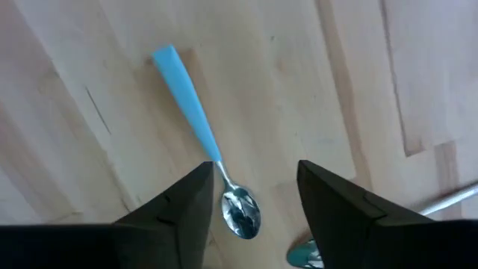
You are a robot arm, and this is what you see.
Aligning the TCP with the blue-handled spoon at pixel (196, 119) requires a shift to the left.
The approach-axis offset between the TCP and the blue-handled spoon at pixel (196, 119) is 89 mm.
